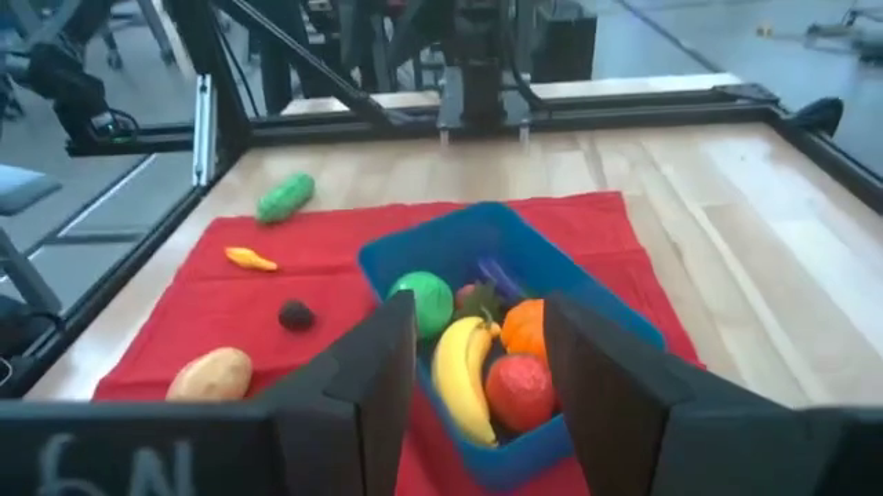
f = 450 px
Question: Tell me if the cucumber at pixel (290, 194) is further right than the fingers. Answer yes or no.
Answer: no

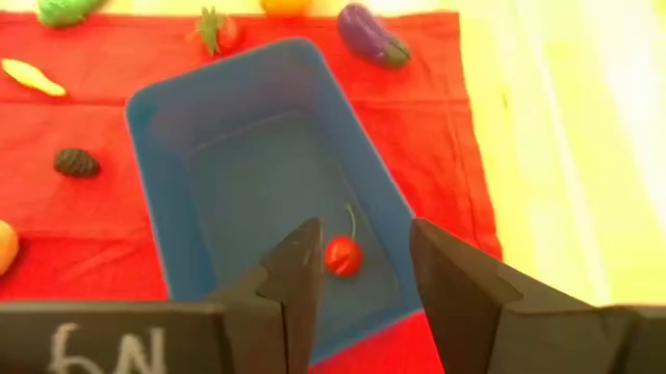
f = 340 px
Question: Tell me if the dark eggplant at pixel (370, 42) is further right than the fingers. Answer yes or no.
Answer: yes

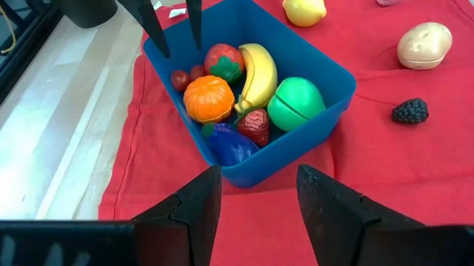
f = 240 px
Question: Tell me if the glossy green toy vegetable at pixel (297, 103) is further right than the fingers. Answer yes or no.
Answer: yes

